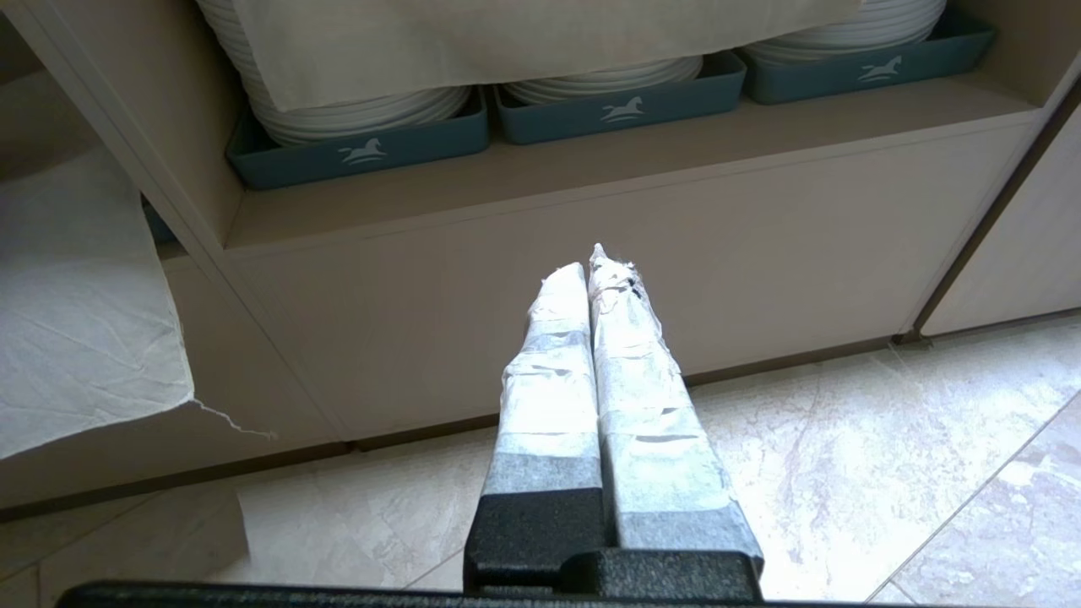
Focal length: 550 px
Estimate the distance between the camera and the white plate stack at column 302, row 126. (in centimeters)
Estimated at 52.1 cm.
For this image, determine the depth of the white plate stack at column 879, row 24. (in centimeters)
I'd estimate 52.5 cm.
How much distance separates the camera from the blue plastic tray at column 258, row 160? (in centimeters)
52.8 cm, roughly.
